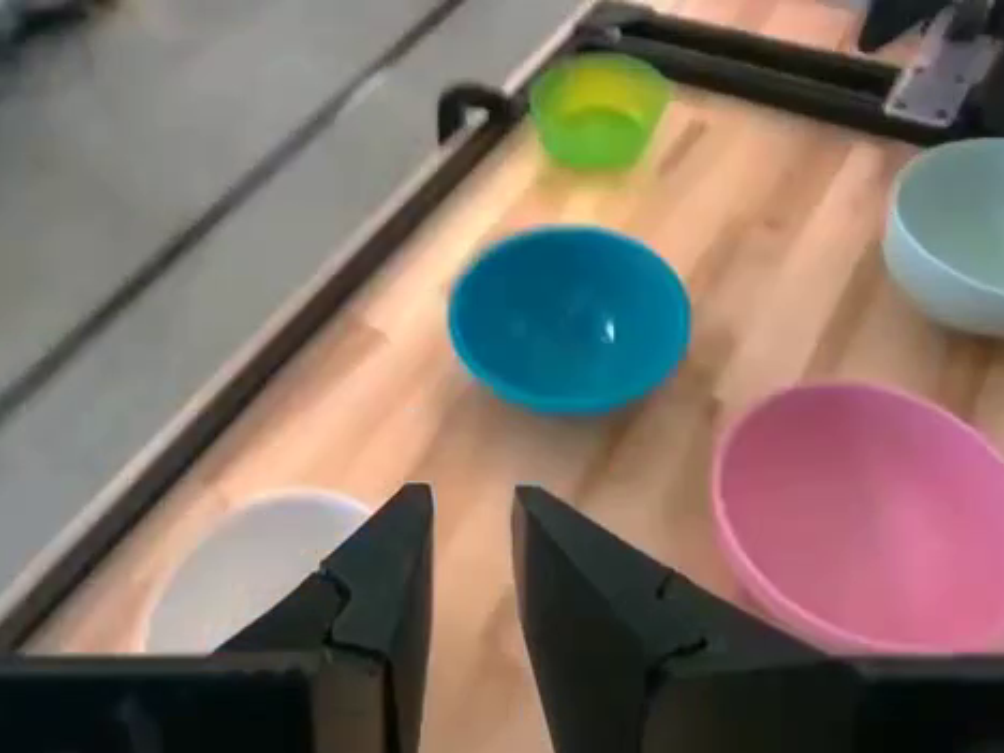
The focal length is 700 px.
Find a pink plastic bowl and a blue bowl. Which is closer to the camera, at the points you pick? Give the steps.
Pink plastic bowl: pixel (878, 515), depth ≈ 39.5 cm
Blue bowl: pixel (567, 322), depth ≈ 51.2 cm
Comparison: 39.5 < 51.2
Answer: pink plastic bowl
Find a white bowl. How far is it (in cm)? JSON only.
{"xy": [987, 226], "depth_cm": 48.8}
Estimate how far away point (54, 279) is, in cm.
193.9
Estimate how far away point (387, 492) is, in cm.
46.1
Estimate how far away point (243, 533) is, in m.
0.39
